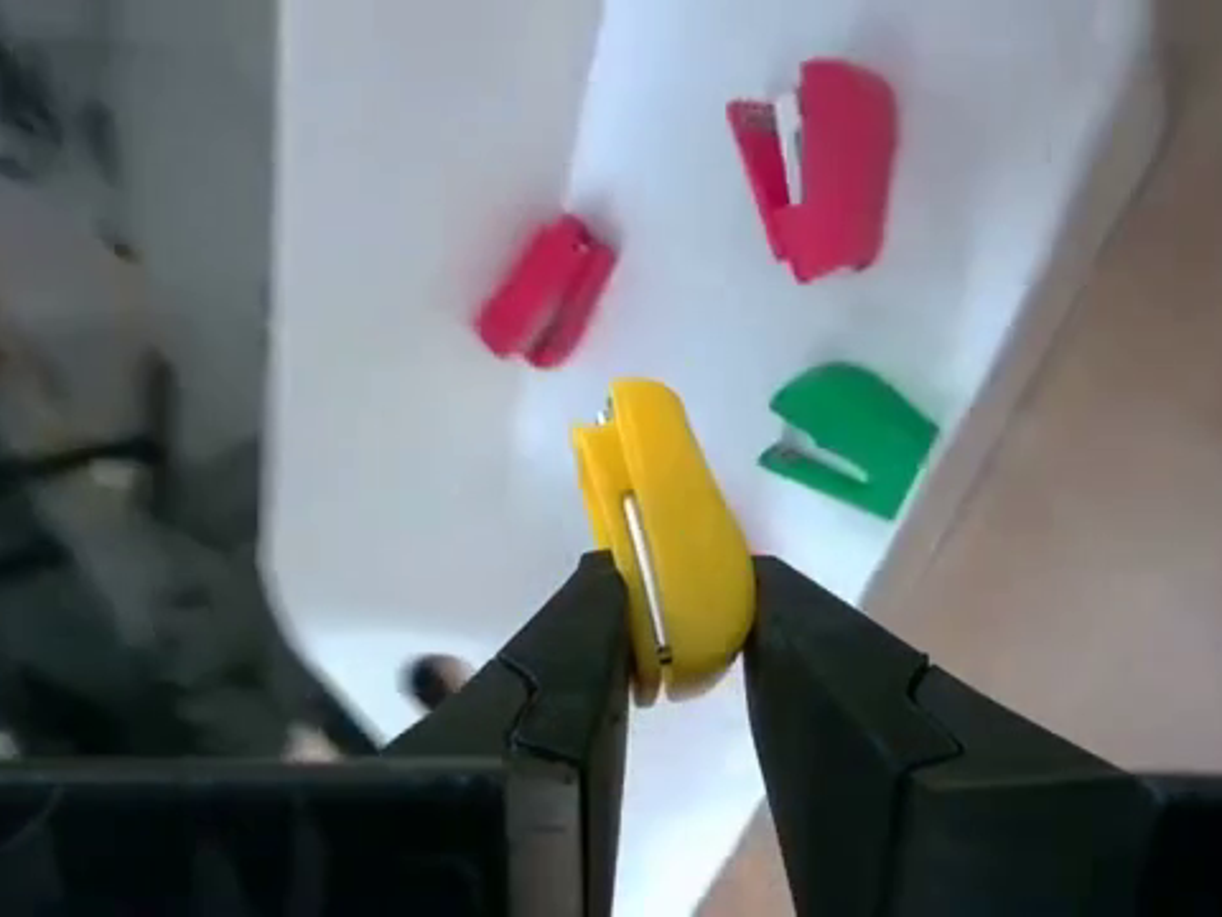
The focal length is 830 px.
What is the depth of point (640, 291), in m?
0.215
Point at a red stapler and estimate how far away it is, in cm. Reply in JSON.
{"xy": [815, 138], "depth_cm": 16.1}
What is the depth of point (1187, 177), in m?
0.136
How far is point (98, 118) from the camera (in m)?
2.557
